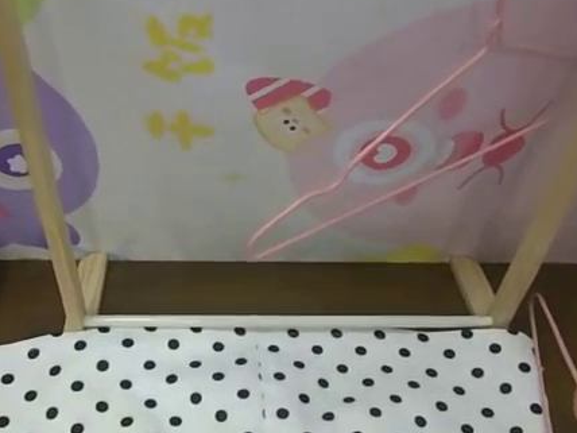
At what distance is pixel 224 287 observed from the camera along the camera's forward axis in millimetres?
810

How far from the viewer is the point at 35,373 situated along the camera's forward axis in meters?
0.614

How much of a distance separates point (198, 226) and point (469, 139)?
0.291m

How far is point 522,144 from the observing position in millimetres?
655

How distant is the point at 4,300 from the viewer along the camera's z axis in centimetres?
68.7

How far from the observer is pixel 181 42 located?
522 mm

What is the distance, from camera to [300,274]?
84.5 centimetres

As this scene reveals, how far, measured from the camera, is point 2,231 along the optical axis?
0.698 meters

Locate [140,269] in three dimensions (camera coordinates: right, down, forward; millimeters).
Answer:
(-168, 68, 765)

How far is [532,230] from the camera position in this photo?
0.626m

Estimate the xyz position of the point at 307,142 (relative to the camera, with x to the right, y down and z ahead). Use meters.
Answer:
(0.017, -0.073, 0.616)

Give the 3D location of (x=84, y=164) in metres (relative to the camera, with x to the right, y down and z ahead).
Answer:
(-0.193, -0.054, 0.636)

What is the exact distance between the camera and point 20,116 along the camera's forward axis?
1.515ft
